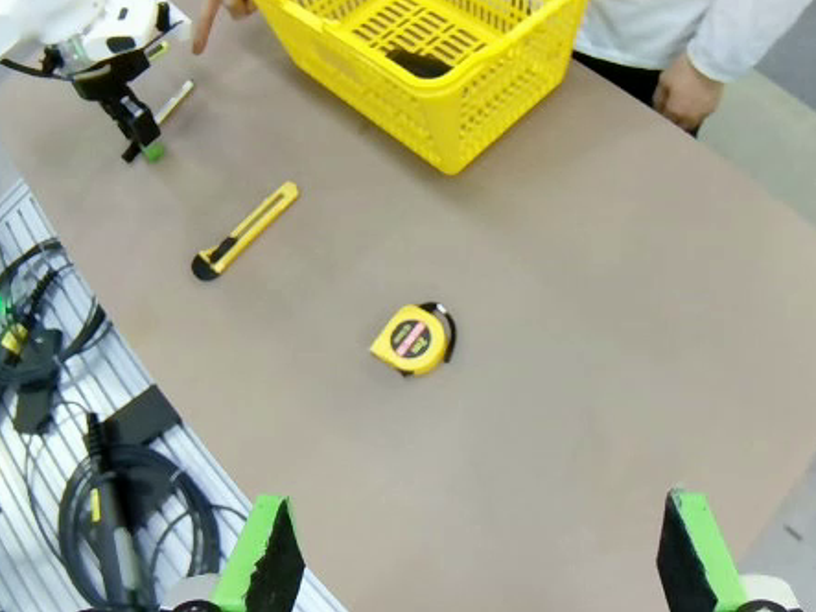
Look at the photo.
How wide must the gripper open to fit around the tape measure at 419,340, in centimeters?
~6.2 cm
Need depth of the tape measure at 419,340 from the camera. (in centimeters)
~61.1 cm
